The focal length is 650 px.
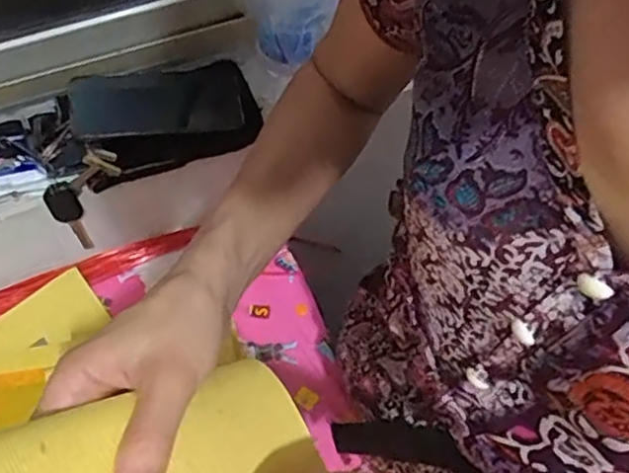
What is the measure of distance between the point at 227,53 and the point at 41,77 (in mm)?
191

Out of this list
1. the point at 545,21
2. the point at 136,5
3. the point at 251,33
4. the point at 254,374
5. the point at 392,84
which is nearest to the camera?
the point at 545,21

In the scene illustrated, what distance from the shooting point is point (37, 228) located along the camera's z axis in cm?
64.7

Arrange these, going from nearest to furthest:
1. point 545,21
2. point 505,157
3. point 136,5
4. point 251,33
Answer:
1. point 545,21
2. point 505,157
3. point 136,5
4. point 251,33

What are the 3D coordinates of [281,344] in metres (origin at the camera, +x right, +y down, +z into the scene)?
(-0.035, 0.113, 0.684)

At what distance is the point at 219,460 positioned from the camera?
311mm

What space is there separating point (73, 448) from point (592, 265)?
0.219 m

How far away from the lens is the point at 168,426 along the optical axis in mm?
281

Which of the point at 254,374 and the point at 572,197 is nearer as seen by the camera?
the point at 572,197

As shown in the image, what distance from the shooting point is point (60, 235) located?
66.7cm

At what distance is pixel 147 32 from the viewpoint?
0.631 meters

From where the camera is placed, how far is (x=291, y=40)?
0.581 meters

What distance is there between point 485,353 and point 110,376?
18.3 cm

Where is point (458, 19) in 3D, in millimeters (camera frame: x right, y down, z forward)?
(57, -87, 260)

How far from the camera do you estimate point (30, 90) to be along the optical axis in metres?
0.626

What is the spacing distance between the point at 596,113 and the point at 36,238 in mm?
584

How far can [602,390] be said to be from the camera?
0.853 feet

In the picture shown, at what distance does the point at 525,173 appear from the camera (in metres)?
0.261

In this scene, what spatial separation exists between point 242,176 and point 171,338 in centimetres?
12.5

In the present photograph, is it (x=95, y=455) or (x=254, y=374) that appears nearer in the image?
(x=95, y=455)

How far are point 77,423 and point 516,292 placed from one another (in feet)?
0.648

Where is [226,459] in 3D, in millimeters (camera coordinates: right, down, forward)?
(-43, 108, 313)

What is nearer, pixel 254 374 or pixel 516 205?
pixel 516 205
